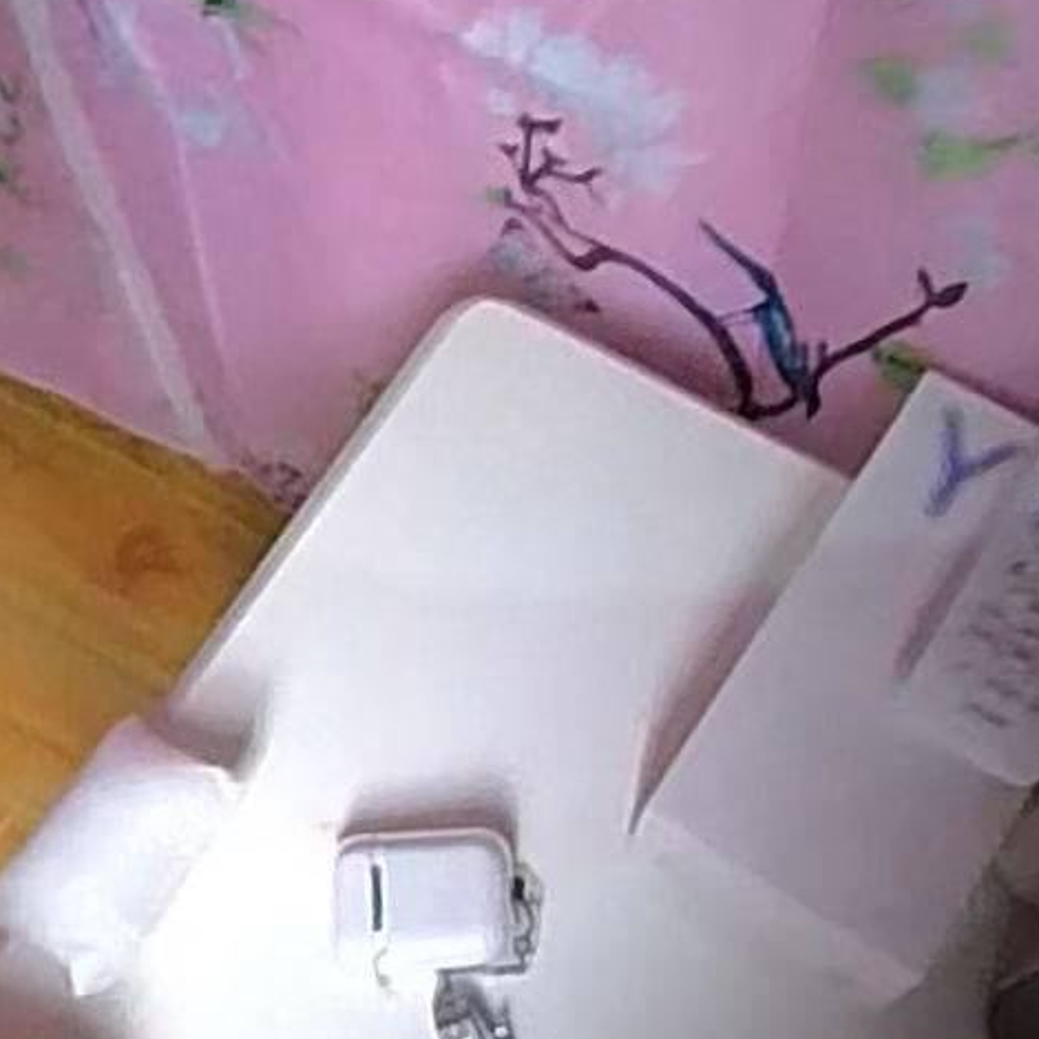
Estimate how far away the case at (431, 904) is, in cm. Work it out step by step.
Edges: (332, 909), (528, 909)
Real size ≈ 6.4 cm
Size in the image = 528 - 332 = 196 px
Focal length ≈ 1580 px
Distance = focal length · real size / size in the image = 1580 · 6.4 / 196 = 51.6 cm
